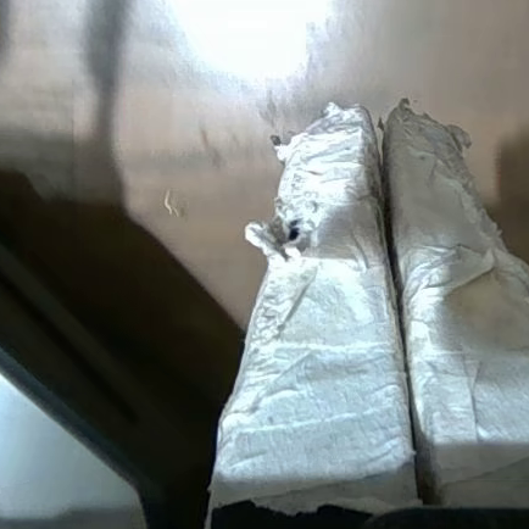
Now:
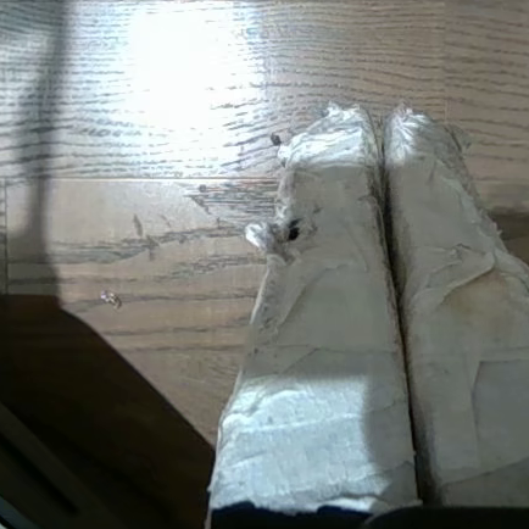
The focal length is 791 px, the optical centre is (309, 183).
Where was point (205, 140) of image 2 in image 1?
[273, 55]
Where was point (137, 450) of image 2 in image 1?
[194, 355]
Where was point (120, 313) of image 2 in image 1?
[183, 225]
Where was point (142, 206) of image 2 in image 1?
[208, 119]
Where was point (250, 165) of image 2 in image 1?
[319, 82]
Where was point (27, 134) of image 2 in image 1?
[96, 40]
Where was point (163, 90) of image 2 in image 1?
[234, 0]
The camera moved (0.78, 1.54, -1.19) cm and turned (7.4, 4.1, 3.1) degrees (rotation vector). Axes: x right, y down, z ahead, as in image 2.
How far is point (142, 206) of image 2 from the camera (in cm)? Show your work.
In image 1: (208, 119)
Lens distortion: small
Corrected for the turn = (208, 119) rotated by (-7.4, -4.1, -3.1) degrees = (149, 228)
Shift in y = 228 - 206 = 22 px
Pixels from centre = 228 - 183 = 45 px
Depth = (focal length × move down - pixels from centre × move ahead) / shift = (791 × 1.54 - 45 × (-1.19)) / 22 = (1218.14 - (-53.55)) / 22 = 1271.69 / 22 = 57.8 cm
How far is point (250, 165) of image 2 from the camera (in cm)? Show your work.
In image 1: (319, 82)
Lens distortion: small
Corrected for the turn = (319, 82) rotated by (-7.4, -4.1, -3.1) degrees = (260, 186)
Shift in y = 186 - 165 = 21 px
Pixels from centre = 186 - 183 = 3 px
Depth = (focal length × move down - pixels from centre × move ahead) / shift = (791 × 1.54 - 3 × (-1.19)) / 21 = (1218.14 - (-3.57)) / 21 = 1221.71 / 21 = 58.2 cm
